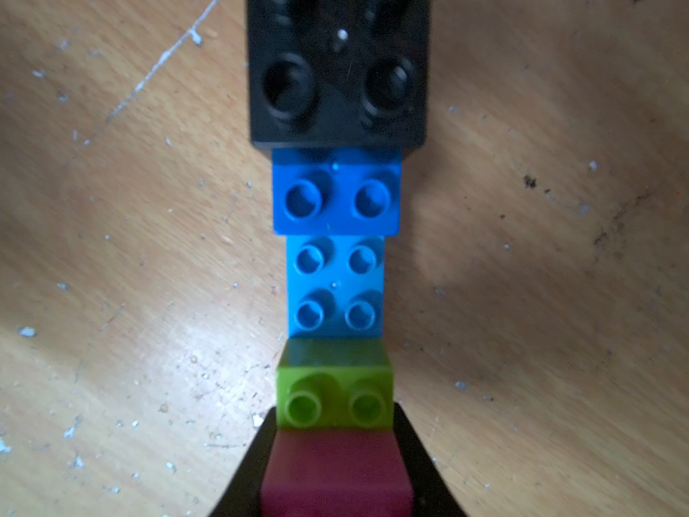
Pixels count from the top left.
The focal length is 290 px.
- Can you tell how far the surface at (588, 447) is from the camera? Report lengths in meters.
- Approx. 0.126 meters.
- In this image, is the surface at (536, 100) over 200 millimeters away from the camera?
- Nope.
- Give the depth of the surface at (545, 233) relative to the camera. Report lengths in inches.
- Approx. 4.5 inches.
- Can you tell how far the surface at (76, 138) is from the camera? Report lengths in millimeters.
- Approx. 104 millimeters.
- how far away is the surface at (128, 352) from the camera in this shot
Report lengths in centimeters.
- Approx. 11.5 centimeters.
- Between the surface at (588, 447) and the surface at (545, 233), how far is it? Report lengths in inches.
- Approx. 3.3 inches.
